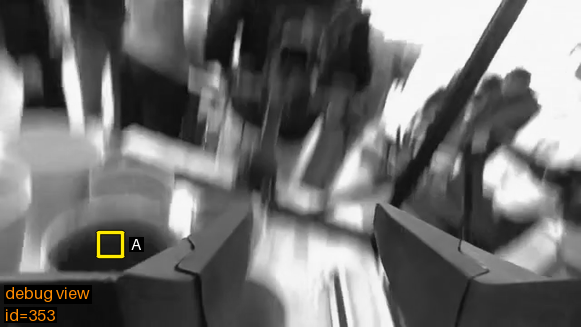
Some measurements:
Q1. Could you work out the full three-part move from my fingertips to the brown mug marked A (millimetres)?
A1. 179 millimeters left, 105 millimeters down, 131 millimeters forward

